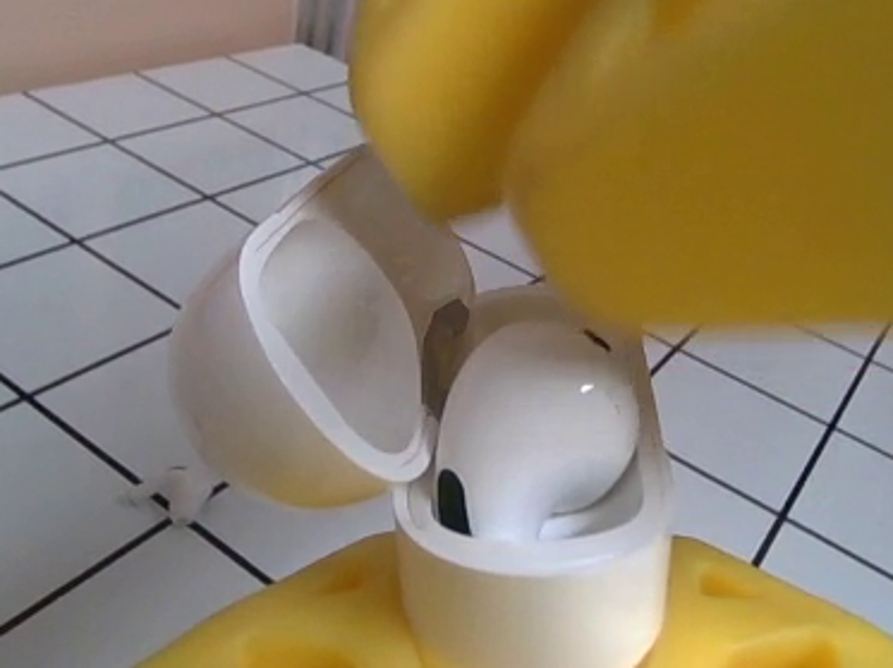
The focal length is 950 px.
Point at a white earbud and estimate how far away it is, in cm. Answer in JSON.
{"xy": [537, 429], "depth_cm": 7.4}
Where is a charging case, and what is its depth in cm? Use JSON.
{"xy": [537, 652], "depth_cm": 7.0}
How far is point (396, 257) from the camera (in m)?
0.087
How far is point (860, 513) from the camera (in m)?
0.480
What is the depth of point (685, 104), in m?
0.050
